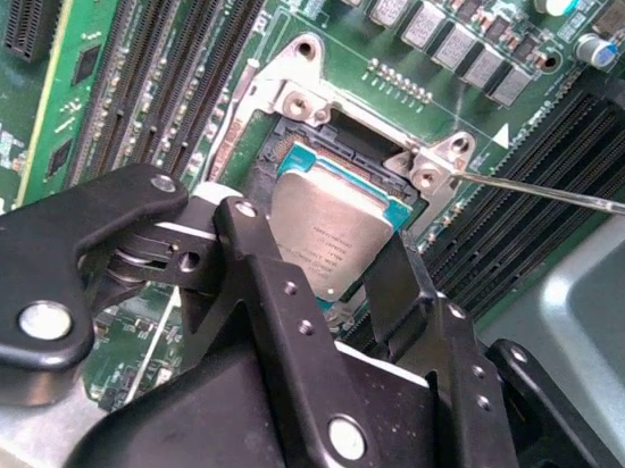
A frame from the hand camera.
[request] How far is the spot at pixel x=368, y=232 from me, looking through this camera? In metres, please. Answer in JSON.
[reply] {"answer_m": 0.145}
[request] Please report the distance between the lens and the spot at pixel x=43, y=210. In metres, please. Answer in JSON.
[reply] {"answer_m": 0.077}
[request] Looking at this photo, would you say the spot at pixel x=398, y=290 is nearer to the camera than the thin locking lever at x=571, y=194? Answer in JSON.
[reply] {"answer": false}
[request] Which is the far one, the spot at pixel x=241, y=360 or the spot at pixel x=216, y=58? Answer in JSON.
[reply] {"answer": "spot at pixel x=216, y=58"}
[request] Depth reading at the spot at pixel x=421, y=250? In metres, please. Answer in JSON.
[reply] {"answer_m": 0.165}
[request] Find the depth of the spot at pixel x=476, y=265. In metres, please. Answer in JSON.
[reply] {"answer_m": 0.166}
